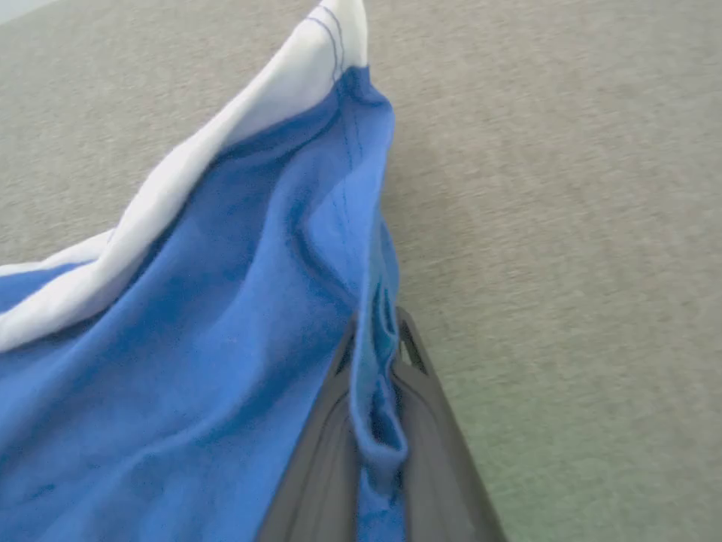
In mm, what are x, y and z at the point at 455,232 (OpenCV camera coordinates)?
(34, -14, 132)

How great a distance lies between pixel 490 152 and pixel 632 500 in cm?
12.3

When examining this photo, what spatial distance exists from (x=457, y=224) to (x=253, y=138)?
0.075 meters

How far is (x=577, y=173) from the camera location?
0.443 ft

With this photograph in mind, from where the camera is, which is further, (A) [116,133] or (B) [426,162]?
(A) [116,133]

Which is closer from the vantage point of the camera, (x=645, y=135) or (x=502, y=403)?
(x=502, y=403)

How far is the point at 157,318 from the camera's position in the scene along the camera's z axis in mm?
115

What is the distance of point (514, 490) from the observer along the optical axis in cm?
10.5

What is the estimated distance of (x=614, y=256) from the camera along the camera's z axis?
0.401 feet

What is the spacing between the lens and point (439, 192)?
13.9 cm

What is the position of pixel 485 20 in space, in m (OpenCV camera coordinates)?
(0.059, -0.120, 0.172)

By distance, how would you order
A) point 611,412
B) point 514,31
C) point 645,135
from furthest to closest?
point 514,31 → point 645,135 → point 611,412

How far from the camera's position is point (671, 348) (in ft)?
0.362

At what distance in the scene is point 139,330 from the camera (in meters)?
0.114

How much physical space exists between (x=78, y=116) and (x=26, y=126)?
0.030 m

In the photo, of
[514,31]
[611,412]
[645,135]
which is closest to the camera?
[611,412]

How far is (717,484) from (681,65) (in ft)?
0.540

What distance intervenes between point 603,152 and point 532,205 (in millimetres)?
38

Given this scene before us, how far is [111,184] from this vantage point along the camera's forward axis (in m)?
0.161

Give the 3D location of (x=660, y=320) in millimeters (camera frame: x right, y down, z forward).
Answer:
(96, 16, 113)

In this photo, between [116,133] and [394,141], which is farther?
[116,133]

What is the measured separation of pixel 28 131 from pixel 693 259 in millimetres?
292

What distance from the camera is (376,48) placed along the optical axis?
0.173 metres
